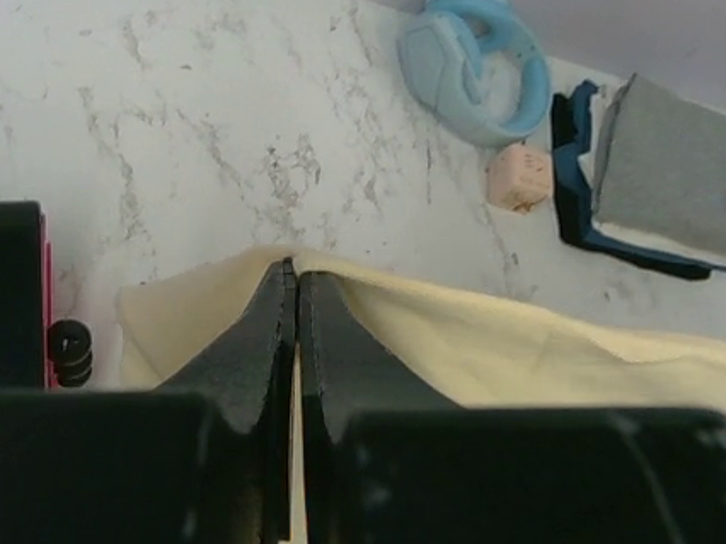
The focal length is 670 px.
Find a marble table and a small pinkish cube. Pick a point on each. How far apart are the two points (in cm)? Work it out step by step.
Marble table: at (178, 87), depth ≈ 71.9 cm
Small pinkish cube: at (520, 178), depth ≈ 74.9 cm
Offset across the image ≈ 39.0 cm
Depth offset = 74.9 - 71.9 = 3.0 cm
Distance = sqrt(offset across the image^2 + depth offset^2) = sqrt(39.0^2 + 3.0^2) = 39.1 cm
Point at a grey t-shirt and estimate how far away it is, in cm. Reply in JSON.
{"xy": [680, 164], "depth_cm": 77.9}
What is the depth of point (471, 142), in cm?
81.1
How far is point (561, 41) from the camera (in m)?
0.90
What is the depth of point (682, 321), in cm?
81.5
